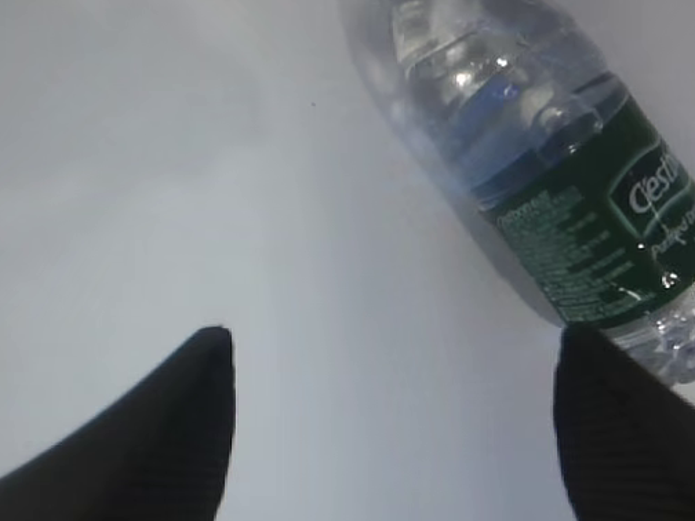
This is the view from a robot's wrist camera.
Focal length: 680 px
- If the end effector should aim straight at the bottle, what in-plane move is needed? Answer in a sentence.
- Slide 3.7 cm to the right and 2.6 cm up.
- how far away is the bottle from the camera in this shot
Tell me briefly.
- 20.2 cm.
